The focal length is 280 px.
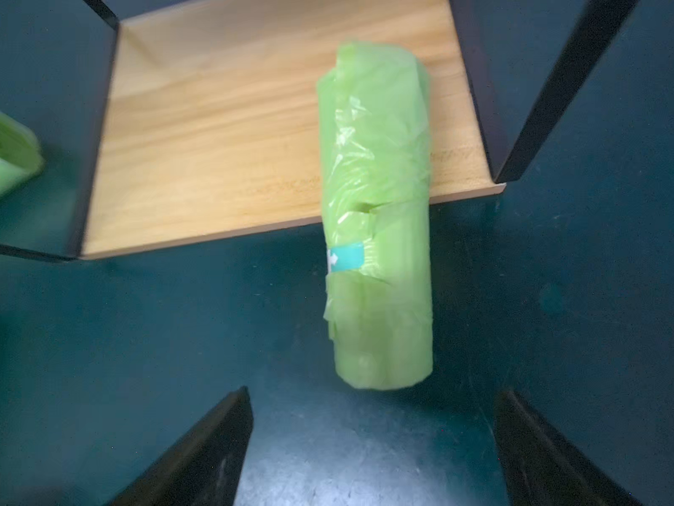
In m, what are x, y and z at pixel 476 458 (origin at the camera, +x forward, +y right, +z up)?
(0.134, 0.068, -0.093)

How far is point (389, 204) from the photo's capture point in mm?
118

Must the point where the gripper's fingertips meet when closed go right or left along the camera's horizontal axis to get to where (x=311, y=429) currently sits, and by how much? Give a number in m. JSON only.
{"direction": "left", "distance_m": 0.027}

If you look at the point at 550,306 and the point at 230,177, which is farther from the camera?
the point at 230,177

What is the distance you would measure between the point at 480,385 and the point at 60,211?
1.077 ft

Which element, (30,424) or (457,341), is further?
(30,424)

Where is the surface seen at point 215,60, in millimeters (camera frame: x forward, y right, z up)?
(232, -95, 142)

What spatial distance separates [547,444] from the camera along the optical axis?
65mm

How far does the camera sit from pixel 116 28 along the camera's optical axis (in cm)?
29.0

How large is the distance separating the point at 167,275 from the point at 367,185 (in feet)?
0.528

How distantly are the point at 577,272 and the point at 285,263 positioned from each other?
16.7 cm

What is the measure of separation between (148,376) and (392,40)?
26.4cm

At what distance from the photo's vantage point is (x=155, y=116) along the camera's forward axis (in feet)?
0.771

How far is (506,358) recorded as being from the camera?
5.49 inches

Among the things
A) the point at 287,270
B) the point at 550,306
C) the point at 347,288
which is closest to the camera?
the point at 347,288

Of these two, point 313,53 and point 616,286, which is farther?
point 313,53

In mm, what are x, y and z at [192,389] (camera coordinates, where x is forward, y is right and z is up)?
(182, -87, -77)

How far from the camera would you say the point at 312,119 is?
0.643 feet

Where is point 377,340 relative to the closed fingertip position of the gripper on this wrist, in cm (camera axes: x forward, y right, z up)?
(1.7, 0.2, 1.8)

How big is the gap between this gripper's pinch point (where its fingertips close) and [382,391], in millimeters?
62

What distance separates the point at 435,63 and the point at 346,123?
0.101 m

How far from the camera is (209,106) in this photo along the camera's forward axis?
223 mm

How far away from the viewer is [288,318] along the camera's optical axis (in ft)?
0.578

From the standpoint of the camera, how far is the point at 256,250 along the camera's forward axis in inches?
7.62

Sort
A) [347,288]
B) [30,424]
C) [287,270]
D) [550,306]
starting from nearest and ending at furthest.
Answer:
[347,288] → [550,306] → [287,270] → [30,424]

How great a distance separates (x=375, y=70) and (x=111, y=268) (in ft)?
0.727

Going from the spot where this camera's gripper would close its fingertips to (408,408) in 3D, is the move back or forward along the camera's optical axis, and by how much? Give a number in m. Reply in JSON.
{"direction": "forward", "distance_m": 0.053}
